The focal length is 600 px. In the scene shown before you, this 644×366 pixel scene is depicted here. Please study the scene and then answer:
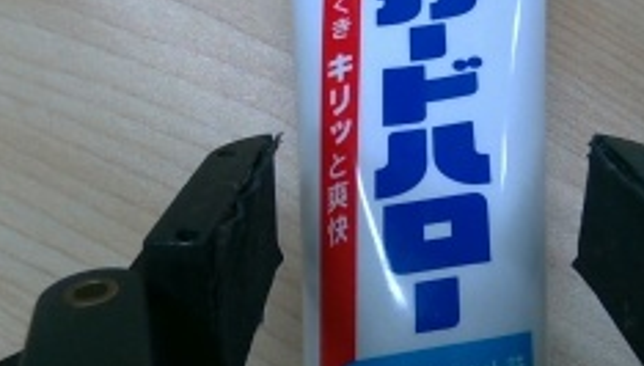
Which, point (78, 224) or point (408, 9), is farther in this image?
point (78, 224)

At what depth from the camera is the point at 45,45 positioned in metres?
0.144

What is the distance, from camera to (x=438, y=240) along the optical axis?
9.7 centimetres

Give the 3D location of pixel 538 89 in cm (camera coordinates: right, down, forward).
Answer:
(4.1, -1.8, 10.9)

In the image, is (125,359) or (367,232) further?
(367,232)

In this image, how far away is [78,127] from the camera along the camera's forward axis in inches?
5.52

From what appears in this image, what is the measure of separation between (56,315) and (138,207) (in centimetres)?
7.2

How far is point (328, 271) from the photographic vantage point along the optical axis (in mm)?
100

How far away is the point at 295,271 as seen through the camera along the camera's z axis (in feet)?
0.429

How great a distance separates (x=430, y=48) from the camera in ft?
0.359

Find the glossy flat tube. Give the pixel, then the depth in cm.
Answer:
(422, 169), 10.1 cm

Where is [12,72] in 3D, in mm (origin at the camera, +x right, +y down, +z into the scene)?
(-71, -26, 144)

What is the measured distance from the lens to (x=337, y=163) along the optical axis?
10.5 centimetres

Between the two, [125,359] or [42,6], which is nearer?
[125,359]

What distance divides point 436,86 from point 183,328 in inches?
2.37

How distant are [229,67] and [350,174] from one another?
5.1 centimetres

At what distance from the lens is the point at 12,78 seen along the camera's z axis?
144 millimetres

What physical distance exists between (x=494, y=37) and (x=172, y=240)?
0.071m
